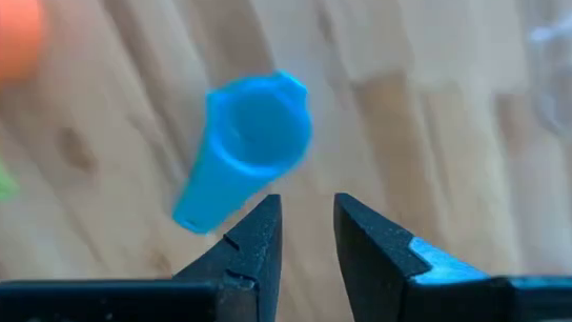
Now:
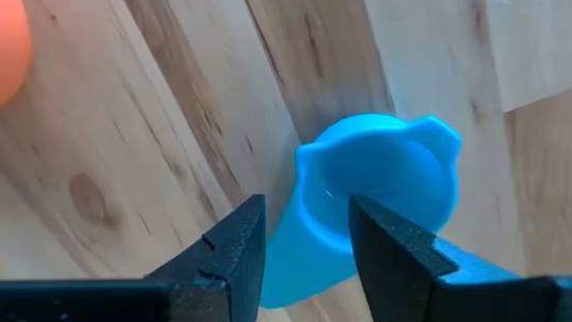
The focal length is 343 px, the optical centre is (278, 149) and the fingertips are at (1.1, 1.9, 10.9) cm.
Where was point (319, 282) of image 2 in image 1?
[230, 201]
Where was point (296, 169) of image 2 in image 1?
[210, 113]
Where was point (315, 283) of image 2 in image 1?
[228, 202]
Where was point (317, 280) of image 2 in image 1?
[228, 199]
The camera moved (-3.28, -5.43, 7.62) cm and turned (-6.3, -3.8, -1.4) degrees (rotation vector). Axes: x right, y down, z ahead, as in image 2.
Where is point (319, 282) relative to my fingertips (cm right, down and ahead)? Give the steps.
Match in image 1: (230, 201)
Lens distortion: small
Without the rotation = (230, 201) rotated by (6.3, 3.8, 1.4) degrees = (253, 162)
Parallax in y = 162 - 282 = -120 px
Pixels from centre = 162 - 149 = 13 px
Depth = (focal length * move down - pixels from centre * move ahead) / parallax = (343 * (-5.43) - 13 * 7.62) / (-120) = (-1862.49 - 99.06) / (-120) = -1961.55 / (-120) = 16.3 cm
Right of the camera = (x - centre x) * depth / focal length = (319 - 278) * 16.3 / 343 = 1.9 cm
Down from the camera = (y - centre y) * depth / focal length = (282 - 149) * 16.3 / 343 = 6.3 cm
Offset = (right, down, depth) - fingertips = (1.9, 6.3, 16.3) - (1.1, 1.9, 10.9) = (0.8, 4.4, 5.4) cm
Between the fingers? no
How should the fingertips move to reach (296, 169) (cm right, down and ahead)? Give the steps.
Match in image 1: (210, 113)
Lens distortion: small
Without the rotation = (210, 113) rotated by (6.3, 3.8, 1.4) degrees = (234, 73)
Parallax in y = 73 - 169 = -96 px
Pixels from centre = 73 - 149 = -76 px
Depth = (focal length * move down - pixels from centre * move ahead) / parallax = (343 * (-5.43) - (-76) * 7.62) / (-96) = (-1862.49 - (-579.12)) / (-96) = -1283.37 / (-96) = 13.4 cm
Right of the camera = (x - centre x) * depth / focal length = (296 - 278) * 13.4 / 343 = 0.7 cm
Down from the camera = (y - centre y) * depth / focal length = (169 - 149) * 13.4 / 343 = 0.8 cm
Offset = (right, down, depth) - fingertips = (0.7, 0.8, 13.4) - (1.1, 1.9, 10.9) = (-0.4, -1.1, 2.5) cm
Between the fingers? no
